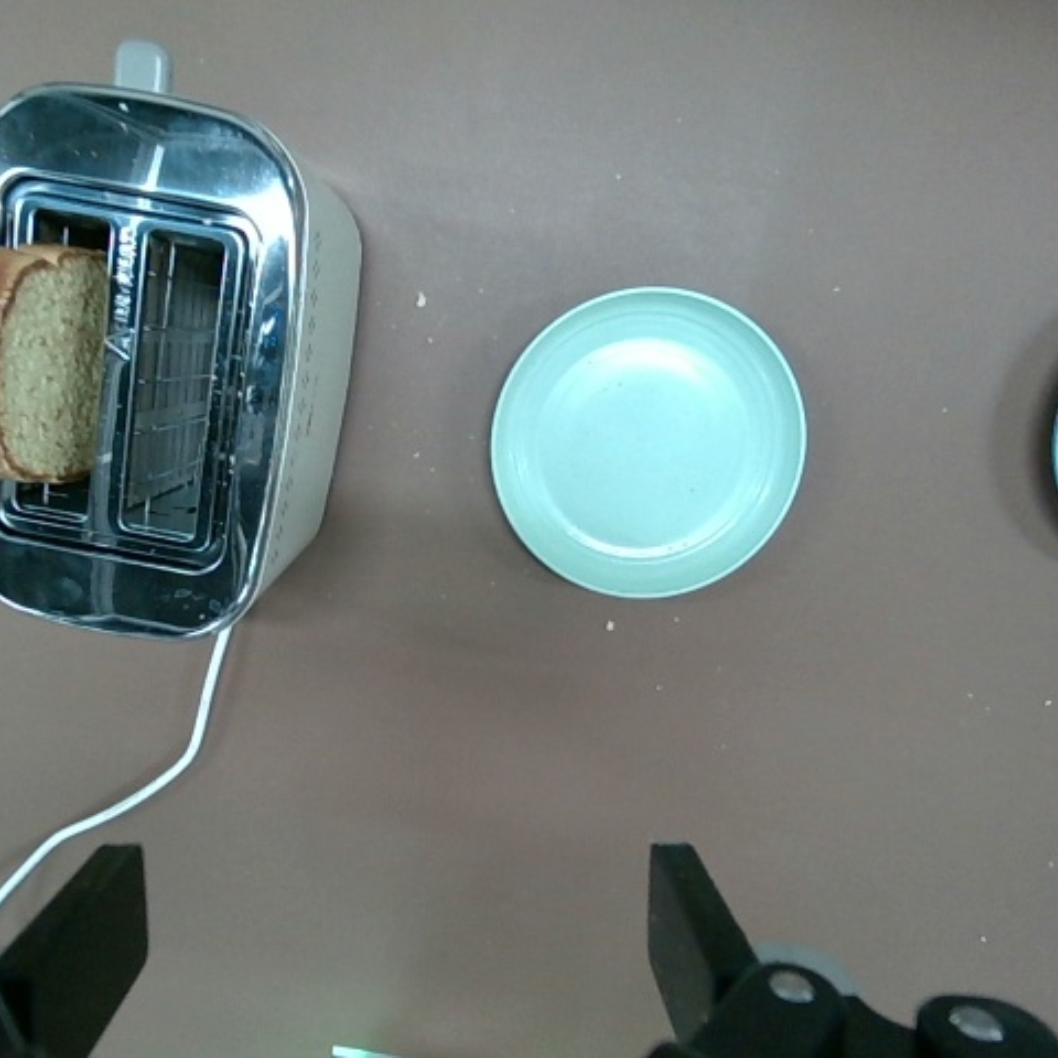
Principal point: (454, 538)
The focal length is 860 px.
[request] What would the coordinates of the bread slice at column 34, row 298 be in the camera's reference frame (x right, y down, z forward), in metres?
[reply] (-0.177, -0.101, 0.357)
